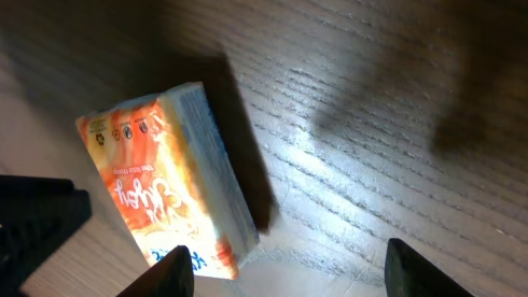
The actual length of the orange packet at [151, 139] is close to 70 mm.
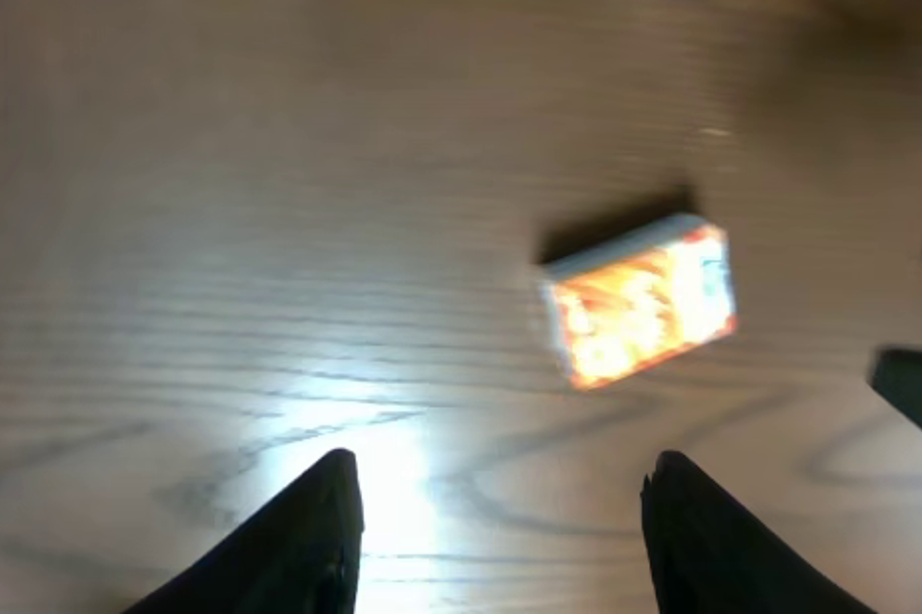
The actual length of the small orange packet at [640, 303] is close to 80 mm.
